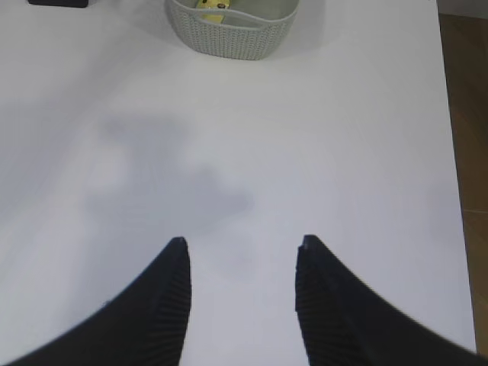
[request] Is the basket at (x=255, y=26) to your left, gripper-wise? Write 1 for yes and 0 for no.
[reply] 0
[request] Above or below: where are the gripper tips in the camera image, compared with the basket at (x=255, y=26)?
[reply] below
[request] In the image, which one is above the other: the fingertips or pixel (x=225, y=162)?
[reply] pixel (x=225, y=162)
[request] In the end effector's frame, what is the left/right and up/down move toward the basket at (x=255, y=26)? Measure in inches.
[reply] right 0.8 / up 1.8
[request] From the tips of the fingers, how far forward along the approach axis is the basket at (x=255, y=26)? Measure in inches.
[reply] 13.5
